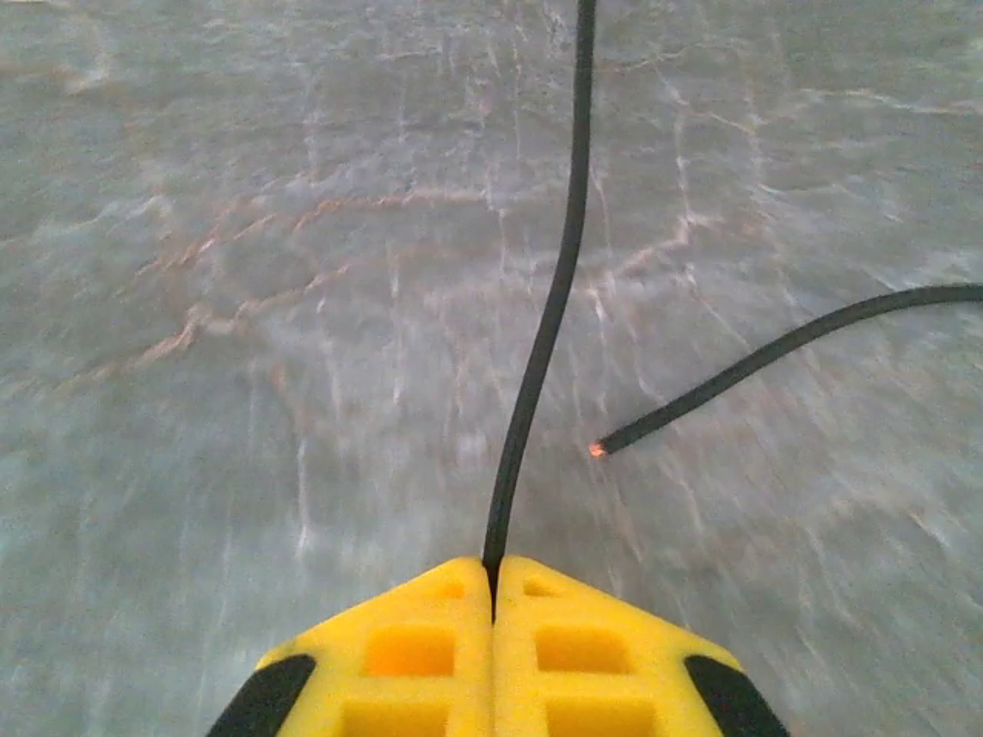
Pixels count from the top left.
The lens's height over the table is 12 cm.
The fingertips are 2 cm off the table.
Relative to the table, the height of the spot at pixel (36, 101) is 0 cm.
